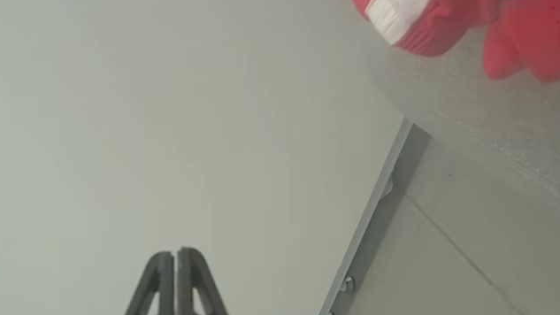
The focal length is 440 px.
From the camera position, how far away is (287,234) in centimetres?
86.8

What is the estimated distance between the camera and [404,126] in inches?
32.83

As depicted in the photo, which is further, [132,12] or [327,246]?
[327,246]

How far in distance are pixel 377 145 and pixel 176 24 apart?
410 millimetres

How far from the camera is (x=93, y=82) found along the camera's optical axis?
2.153ft

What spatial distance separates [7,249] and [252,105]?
0.52 meters

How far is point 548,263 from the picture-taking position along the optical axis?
618 mm

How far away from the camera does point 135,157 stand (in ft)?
2.37

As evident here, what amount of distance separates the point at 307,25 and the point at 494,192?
14.60 inches

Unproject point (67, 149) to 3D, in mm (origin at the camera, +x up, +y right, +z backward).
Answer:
(18, -351, -680)

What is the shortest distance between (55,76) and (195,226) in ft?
1.18

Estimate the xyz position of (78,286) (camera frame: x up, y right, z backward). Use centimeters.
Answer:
(-25.3, -39.7, -78.3)

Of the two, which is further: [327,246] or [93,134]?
[327,246]

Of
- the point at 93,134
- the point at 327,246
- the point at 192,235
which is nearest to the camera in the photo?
the point at 93,134

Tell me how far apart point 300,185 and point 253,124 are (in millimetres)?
153

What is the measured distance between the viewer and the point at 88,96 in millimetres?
662

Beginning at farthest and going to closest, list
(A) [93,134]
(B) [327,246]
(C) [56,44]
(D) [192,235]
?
(B) [327,246], (D) [192,235], (A) [93,134], (C) [56,44]

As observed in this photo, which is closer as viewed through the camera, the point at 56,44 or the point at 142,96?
the point at 56,44

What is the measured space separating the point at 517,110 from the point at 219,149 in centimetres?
56.0

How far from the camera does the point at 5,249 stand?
0.71 m

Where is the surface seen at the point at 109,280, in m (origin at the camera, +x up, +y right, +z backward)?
(-0.241, -0.335, -0.798)

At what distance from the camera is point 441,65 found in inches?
11.64

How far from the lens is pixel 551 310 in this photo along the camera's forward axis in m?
0.60
